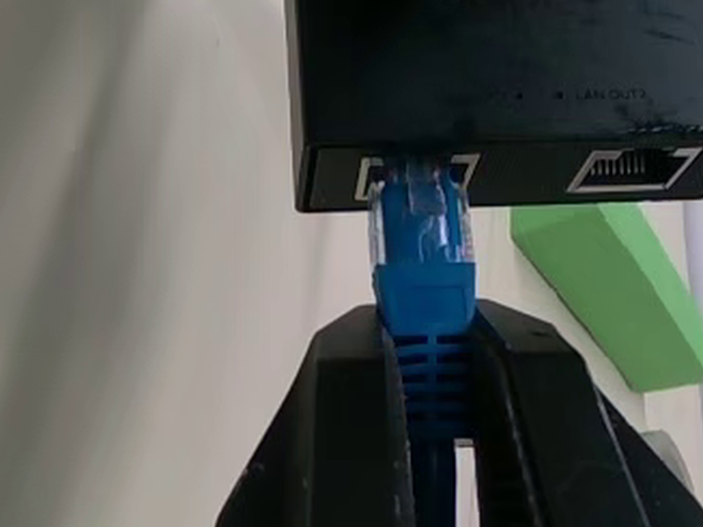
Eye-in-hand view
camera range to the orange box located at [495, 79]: Orange box not visible.
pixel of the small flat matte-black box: [525, 18]
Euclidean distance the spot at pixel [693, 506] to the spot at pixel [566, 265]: 407 mm.
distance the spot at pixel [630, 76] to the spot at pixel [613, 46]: 5 mm.
